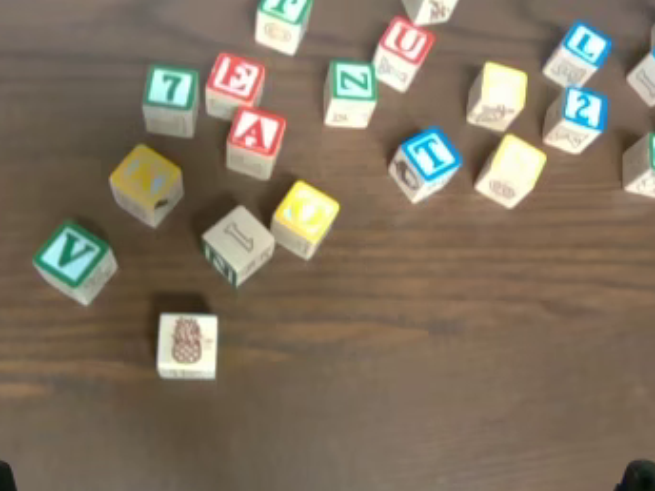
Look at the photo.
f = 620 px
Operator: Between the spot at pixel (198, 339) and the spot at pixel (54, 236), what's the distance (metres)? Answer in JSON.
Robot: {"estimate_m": 0.096}
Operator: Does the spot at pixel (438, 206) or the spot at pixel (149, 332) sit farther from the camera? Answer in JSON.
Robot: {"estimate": "spot at pixel (438, 206)"}
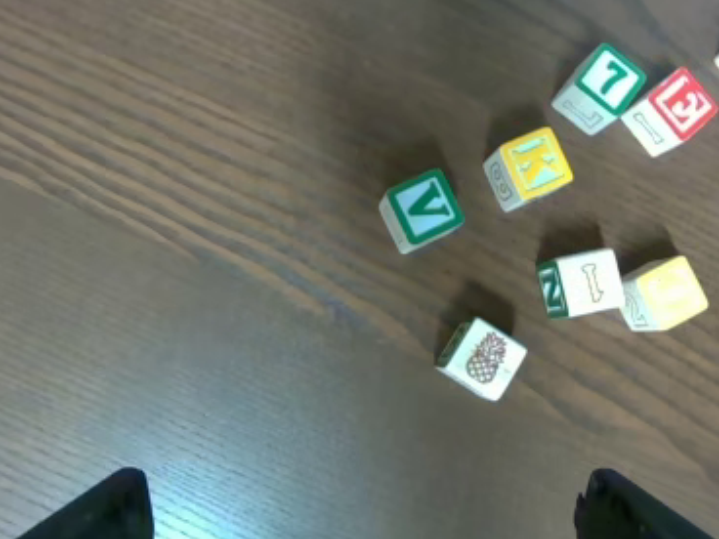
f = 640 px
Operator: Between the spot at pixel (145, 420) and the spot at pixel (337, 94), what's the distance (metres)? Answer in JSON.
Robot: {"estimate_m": 0.196}
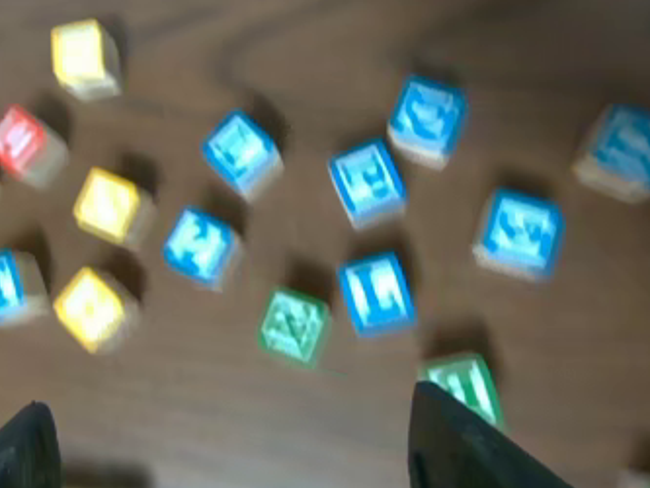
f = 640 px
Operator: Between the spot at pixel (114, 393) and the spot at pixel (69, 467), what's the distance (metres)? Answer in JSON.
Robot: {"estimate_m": 0.050}
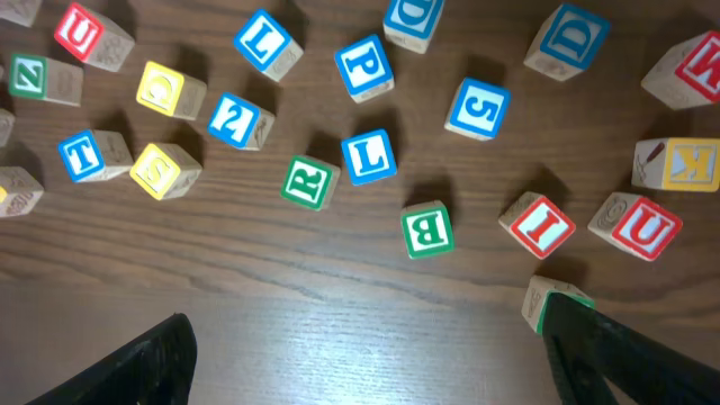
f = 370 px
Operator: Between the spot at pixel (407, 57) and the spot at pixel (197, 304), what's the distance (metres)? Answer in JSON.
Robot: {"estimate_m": 0.251}
